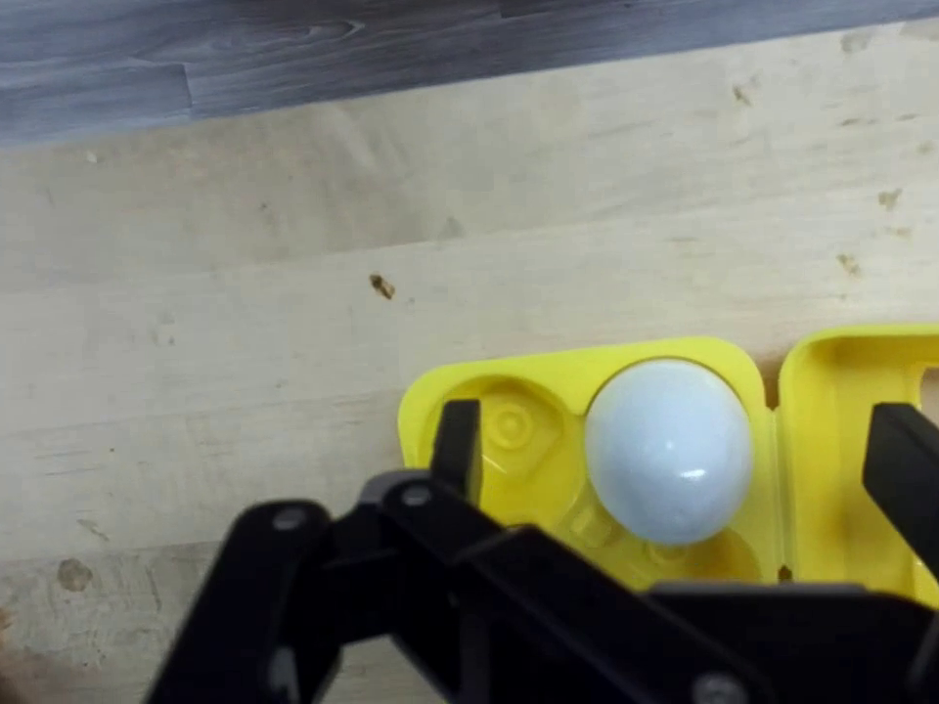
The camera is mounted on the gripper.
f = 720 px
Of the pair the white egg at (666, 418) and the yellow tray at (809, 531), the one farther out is the yellow tray.
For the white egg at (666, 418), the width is 4.3 cm.
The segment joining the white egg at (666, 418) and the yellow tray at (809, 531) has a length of 6.6 cm.
